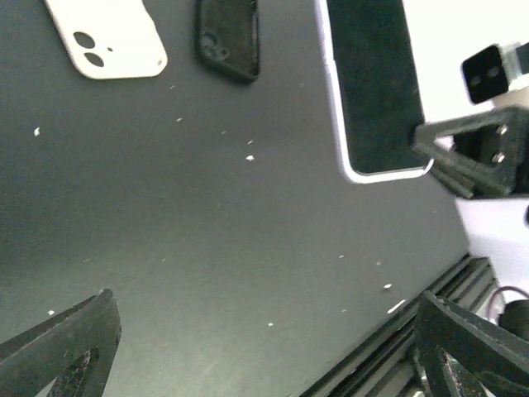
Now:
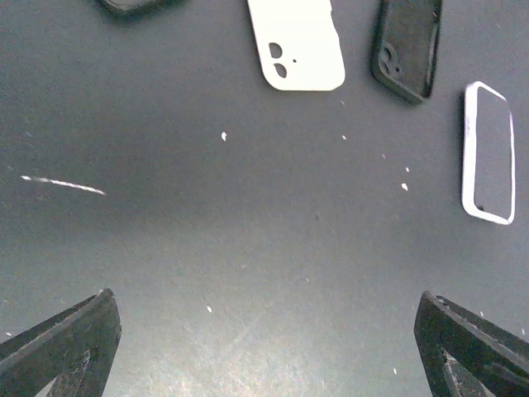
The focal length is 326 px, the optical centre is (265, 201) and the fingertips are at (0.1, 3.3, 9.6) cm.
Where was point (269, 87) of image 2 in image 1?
[84, 77]
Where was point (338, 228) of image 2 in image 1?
[188, 205]
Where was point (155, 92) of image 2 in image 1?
out of view
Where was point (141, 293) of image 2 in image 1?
out of view
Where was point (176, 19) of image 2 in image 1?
out of view
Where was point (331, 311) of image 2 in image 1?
[195, 284]
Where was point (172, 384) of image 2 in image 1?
out of view
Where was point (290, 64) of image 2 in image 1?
[106, 53]
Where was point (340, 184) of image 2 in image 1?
[182, 164]
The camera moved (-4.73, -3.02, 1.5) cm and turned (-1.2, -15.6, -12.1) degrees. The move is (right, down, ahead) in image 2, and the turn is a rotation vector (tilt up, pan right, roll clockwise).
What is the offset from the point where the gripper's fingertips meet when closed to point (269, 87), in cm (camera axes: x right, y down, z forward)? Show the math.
In image 1: (84, 77)
Lens distortion: small
With the camera's turn undone = (84, 77) rotated by (1.2, 15.6, 12.1) degrees = (212, 57)
Parallax in x = 212 - 269 = -57 px
Pixels from centre = 212 - 265 = -53 px
Depth = (focal length * move right - pixels from centre * move ahead) / parallax = (326 * (-4.73) - (-53) * 1.5) / (-57) = (-1541.98 - (-79.5)) / (-57) = -1462.48 / (-57) = 25.7 cm
Right of the camera = (x - centre x) * depth / focal length = (269 - 265) * 25.7 / 326 = 0.3 cm
Down from the camera = (y - centre y) * depth / focal length = (87 - 201) * 25.7 / 326 = -9.0 cm
Offset = (right, down, depth) - fingertips = (0.3, -9.0, 25.7) - (0.1, 3.3, 9.6) = (0.2, -12.3, 16.1) cm
Between the fingers? no
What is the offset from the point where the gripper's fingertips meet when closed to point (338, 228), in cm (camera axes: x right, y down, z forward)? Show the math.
In image 1: (188, 205)
Lens distortion: small
With the camera's turn undone = (188, 205) rotated by (1.2, 15.6, 12.1) degrees = (279, 192)
Parallax in x = 279 - 338 = -59 px
Pixels from centre = 279 - 265 = 14 px
Depth = (focal length * move right - pixels from centre * move ahead) / parallax = (326 * (-4.73) - 14 * 1.5) / (-59) = (-1541.98 - 21) / (-59) = -1562.98 / (-59) = 26.5 cm
Right of the camera = (x - centre x) * depth / focal length = (338 - 265) * 26.5 / 326 = 5.9 cm
Down from the camera = (y - centre y) * depth / focal length = (228 - 201) * 26.5 / 326 = 2.2 cm
Offset = (right, down, depth) - fingertips = (5.9, 2.2, 26.5) - (0.1, 3.3, 9.6) = (5.8, -1.1, 16.9) cm
Between the fingers? no
